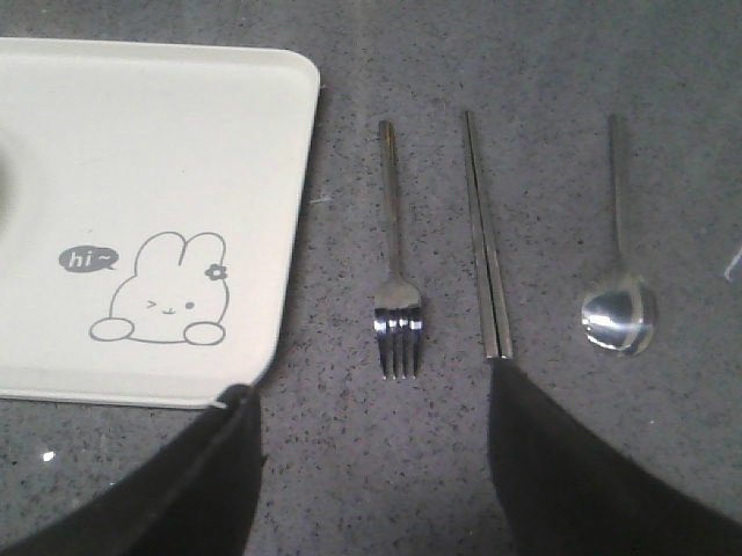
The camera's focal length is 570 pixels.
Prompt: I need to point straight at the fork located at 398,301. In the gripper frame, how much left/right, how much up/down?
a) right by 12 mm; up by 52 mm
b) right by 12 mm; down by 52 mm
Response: b) right by 12 mm; down by 52 mm

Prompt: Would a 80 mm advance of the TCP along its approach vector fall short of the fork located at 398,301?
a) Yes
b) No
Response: a) Yes

